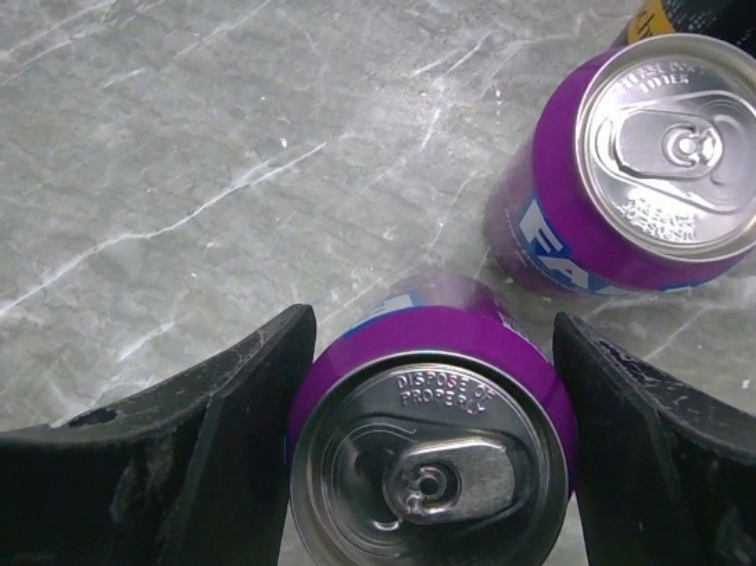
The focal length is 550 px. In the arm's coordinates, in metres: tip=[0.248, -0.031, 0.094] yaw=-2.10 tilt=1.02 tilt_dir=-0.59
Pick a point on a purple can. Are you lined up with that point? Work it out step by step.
Purple can: pixel (433, 427)
Spot straight below the gripper: (446, 327)
Error right in the image ≈ -0.006 m
Error up in the image ≈ -0.019 m
Image right, in the arm's axes = (cos(yaw), sin(yaw)) = (cos(-2.10), sin(-2.10)) = (-0.505, -0.863)
Image up, in the arm's axes = (-sin(yaw), cos(yaw)) = (0.863, -0.505)
Move = error right · image right + error up · image up = -0.006 · (-0.505, -0.863) + (-0.019) · (0.863, -0.505) = (-0.013, 0.015) m
Target = tip + move = (0.248, -0.031) + (-0.013, 0.015) = (0.235, -0.016) m
Distance to move = √((-0.013)² + 0.015²) = 0.01985 m
Lined up (within 0.02 m)? 0.01985 < 0.02, so yes
